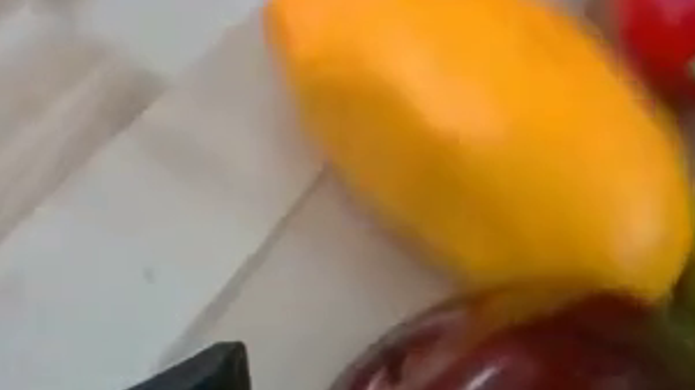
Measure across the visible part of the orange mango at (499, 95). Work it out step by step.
Real size ≈ 5.8 cm
Edge pixels: (376, 213), (578, 20)
Size in pixels = √((578 − 376)² + (213 − 20)²) = 279 px
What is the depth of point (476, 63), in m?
0.139
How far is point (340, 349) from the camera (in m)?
0.157
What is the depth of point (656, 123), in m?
0.149
